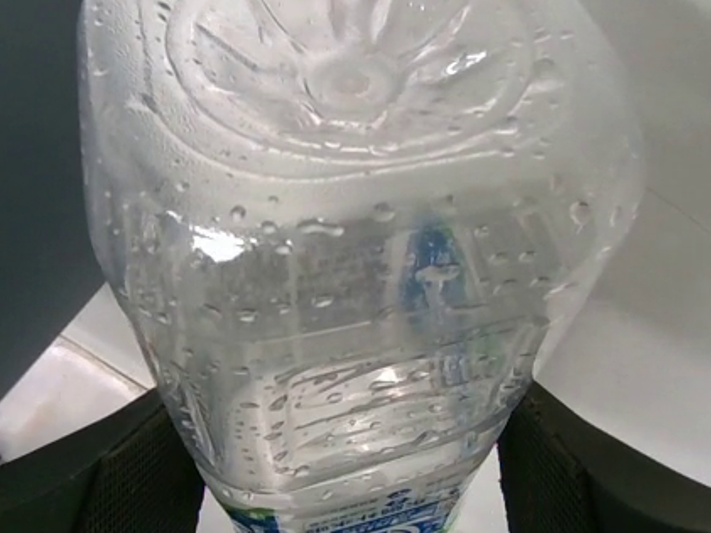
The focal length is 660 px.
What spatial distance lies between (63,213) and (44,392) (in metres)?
0.356

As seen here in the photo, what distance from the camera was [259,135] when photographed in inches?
3.71

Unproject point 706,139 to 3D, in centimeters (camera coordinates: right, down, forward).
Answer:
(7.3, -2.7, 13.5)

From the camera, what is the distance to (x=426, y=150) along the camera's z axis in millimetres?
96

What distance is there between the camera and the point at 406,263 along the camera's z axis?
0.090m

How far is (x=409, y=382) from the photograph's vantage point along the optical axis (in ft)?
0.333

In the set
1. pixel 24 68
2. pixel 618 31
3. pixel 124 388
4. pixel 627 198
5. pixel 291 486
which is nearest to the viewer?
pixel 291 486

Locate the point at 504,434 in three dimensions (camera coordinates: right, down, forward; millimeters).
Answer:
(30, 34, 131)

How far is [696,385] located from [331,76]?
0.467ft

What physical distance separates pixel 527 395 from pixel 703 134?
0.222 feet

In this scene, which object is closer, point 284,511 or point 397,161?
point 397,161

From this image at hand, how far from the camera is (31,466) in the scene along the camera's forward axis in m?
0.089

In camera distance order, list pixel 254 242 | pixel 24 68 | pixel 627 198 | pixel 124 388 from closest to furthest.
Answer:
1. pixel 254 242
2. pixel 627 198
3. pixel 24 68
4. pixel 124 388

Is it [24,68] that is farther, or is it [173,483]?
[24,68]

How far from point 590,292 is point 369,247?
0.110 metres

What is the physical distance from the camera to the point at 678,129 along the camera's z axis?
5.39 inches

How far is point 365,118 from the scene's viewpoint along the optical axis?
0.330 feet

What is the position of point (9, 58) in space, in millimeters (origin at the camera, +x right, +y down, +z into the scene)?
(-88, -53, 175)

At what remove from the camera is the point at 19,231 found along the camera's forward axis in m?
0.189

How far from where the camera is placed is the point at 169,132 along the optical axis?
0.302ft

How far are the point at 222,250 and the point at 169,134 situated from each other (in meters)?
0.020

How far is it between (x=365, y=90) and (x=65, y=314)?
15.6 cm

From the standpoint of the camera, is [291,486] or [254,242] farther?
[291,486]
